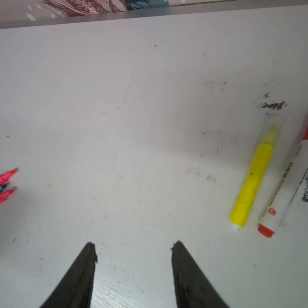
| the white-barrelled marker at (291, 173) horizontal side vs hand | Right |
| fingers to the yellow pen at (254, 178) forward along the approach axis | 9.8 cm |
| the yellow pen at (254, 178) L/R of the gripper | Right |
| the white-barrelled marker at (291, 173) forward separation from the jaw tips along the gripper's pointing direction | 9.3 cm |
